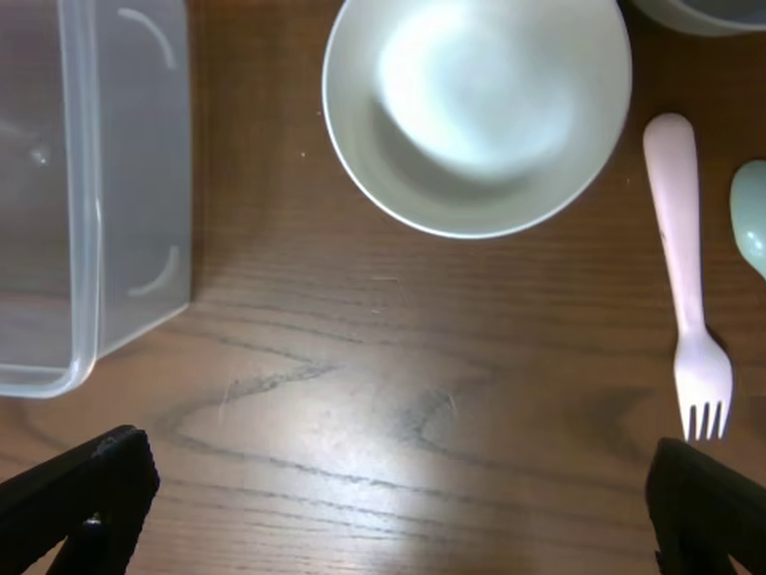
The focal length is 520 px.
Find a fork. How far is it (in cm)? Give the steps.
Position in the image: (704, 380)
Endpoints: (668, 113), (712, 438)
Size in pixels = √((712 − 668)² + (438 − 113)²) = 328 px
Actual size ≈ 15.8 cm
Distance from the camera = focal length × actual size ÷ size in pixels = 520 × 15.8 ÷ 328 = 25.0 cm
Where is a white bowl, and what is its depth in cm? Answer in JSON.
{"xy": [477, 87], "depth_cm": 24.2}
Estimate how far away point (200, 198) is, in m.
0.269
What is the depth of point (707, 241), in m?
0.243
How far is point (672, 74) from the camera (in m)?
0.233
